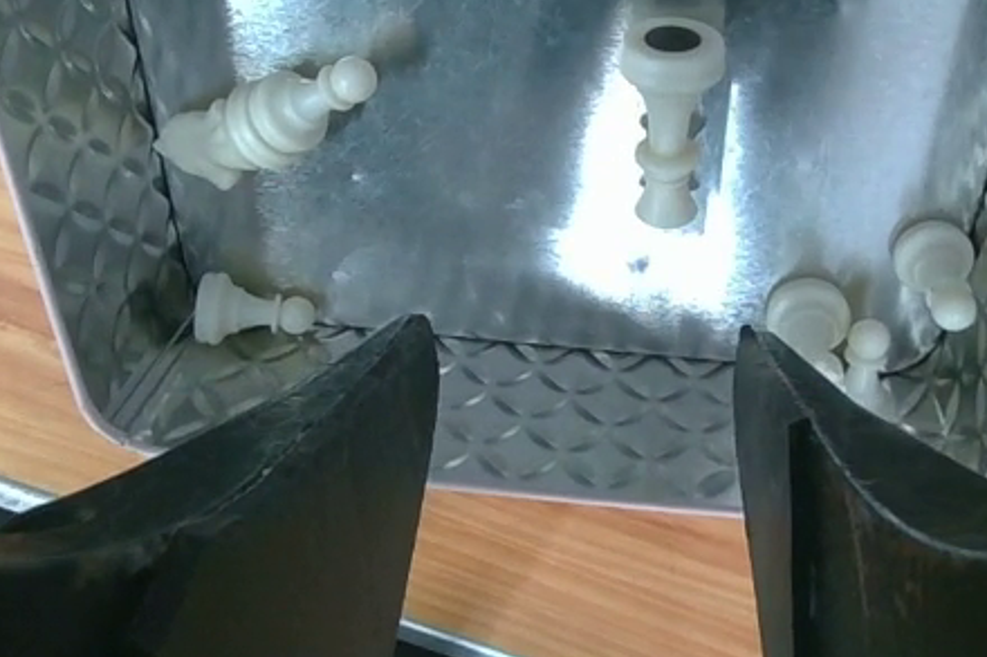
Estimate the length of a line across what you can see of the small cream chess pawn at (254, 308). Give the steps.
Real size ~ 2.5 cm
Opposite edges: (196, 308), (315, 308)
Size in the image = 315 - 196 = 119 px
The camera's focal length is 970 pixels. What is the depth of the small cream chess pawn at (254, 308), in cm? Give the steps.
Depth = focal length * real size / size in the image = 970 * 2.5 / 119 = 20.4 cm
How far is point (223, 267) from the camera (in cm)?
21.6
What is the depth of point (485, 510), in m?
0.258
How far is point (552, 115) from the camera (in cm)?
19.2
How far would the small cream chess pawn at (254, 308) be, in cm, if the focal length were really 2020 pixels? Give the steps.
Depth = focal length * real size / size in the image = 2020 * 2.5 / 119 = 42.4 cm
